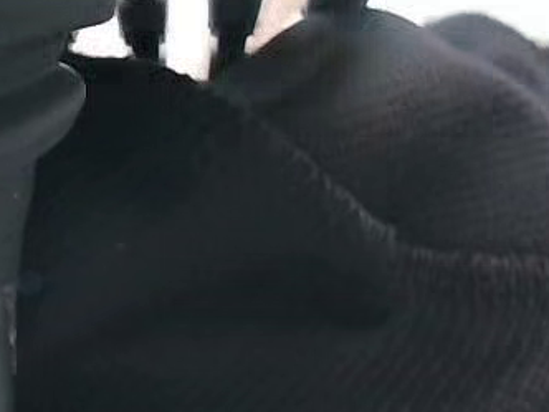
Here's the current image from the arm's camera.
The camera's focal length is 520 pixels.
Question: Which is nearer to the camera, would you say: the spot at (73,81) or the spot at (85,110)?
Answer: The spot at (73,81)

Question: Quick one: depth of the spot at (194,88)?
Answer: 83 mm

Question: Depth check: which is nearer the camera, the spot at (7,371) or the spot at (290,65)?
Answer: The spot at (7,371)

